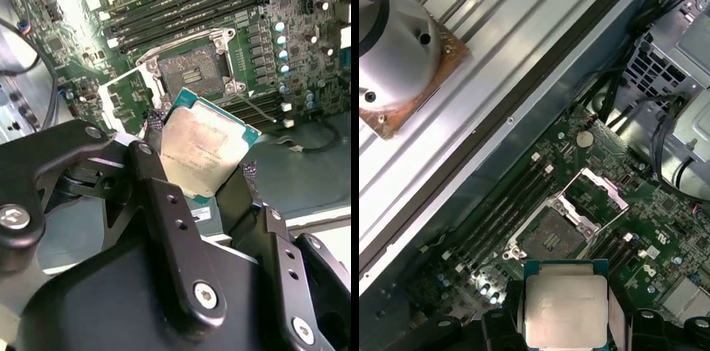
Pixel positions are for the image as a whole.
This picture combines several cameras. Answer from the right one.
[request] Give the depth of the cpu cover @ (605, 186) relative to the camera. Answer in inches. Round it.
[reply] 11 inches.
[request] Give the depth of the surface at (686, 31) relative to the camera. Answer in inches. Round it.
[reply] 10 inches.
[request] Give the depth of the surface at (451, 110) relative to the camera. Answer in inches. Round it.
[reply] 15 inches.
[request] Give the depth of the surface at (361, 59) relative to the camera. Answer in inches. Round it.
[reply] 11 inches.
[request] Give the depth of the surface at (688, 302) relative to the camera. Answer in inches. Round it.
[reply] 12 inches.
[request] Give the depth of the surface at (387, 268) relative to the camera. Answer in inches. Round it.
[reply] 8 inches.
